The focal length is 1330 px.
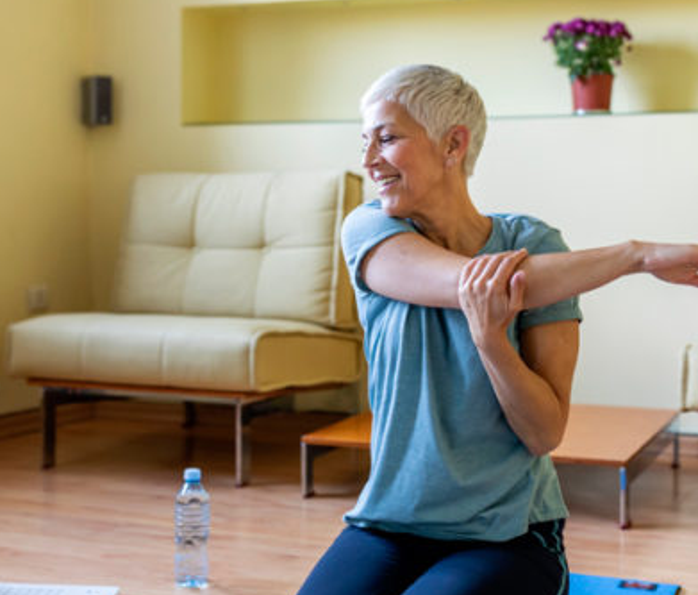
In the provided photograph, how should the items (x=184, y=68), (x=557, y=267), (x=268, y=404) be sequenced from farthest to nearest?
1. (x=184, y=68)
2. (x=268, y=404)
3. (x=557, y=267)

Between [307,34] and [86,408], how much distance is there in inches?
63.8

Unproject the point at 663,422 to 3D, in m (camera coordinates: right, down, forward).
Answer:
(0.87, 0.35, 3.74)

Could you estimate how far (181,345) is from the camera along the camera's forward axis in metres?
3.65

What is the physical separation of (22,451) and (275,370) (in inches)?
39.9

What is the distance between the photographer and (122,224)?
4.89 metres

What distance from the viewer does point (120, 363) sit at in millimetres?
3723

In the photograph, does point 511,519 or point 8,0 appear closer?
point 511,519

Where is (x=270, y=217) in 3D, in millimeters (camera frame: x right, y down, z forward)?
(-252, -258, 4274)

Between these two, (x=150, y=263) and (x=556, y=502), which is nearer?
(x=556, y=502)

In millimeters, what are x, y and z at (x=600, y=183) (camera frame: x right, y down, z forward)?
(802, -364, 4311)

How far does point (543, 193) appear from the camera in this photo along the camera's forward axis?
14.4 feet

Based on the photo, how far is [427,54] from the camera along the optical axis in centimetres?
476

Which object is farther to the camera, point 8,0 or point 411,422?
point 8,0

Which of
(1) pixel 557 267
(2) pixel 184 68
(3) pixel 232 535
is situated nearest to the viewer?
(1) pixel 557 267

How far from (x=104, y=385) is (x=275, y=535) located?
3.08 ft

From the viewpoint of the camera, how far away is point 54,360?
12.5 ft

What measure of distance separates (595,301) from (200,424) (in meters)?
1.49

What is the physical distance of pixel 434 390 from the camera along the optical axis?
79.3 inches

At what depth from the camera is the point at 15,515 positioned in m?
3.28

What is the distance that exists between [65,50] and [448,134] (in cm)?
311

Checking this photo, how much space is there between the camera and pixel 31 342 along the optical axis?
3.83m

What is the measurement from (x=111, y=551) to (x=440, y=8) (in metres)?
2.54
